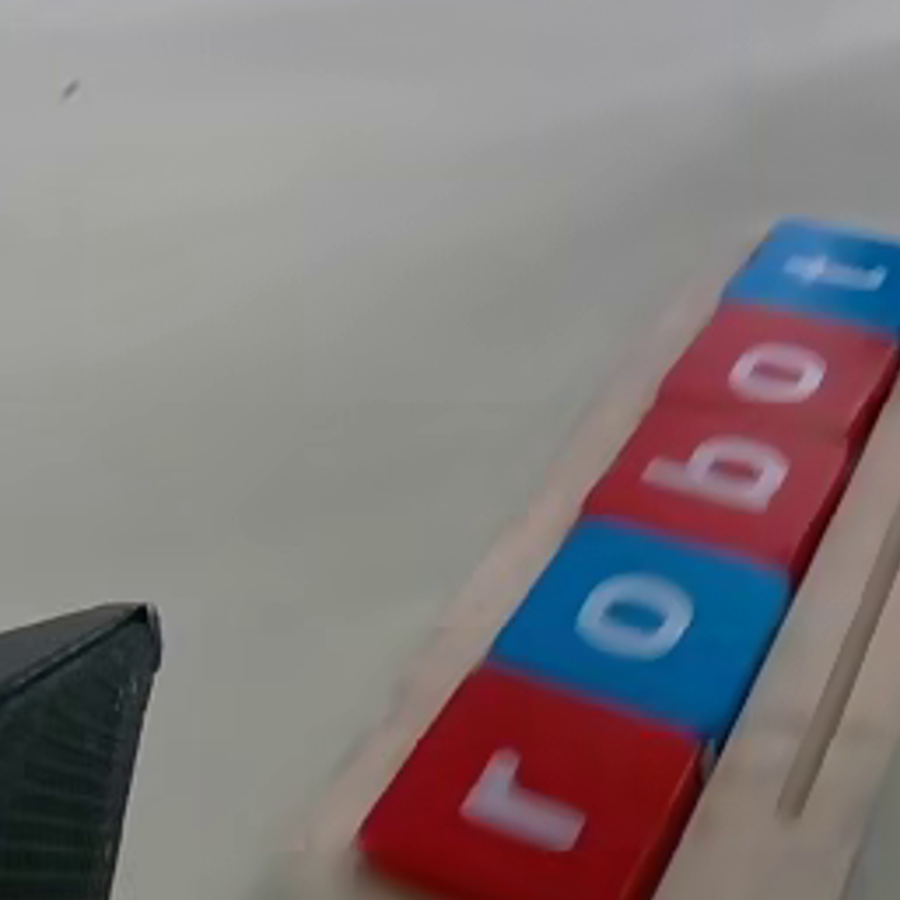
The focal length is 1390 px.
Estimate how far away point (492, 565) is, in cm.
18.7
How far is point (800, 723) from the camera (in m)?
0.16
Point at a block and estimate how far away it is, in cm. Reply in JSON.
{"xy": [534, 814], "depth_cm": 14.6}
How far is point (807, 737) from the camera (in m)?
0.16
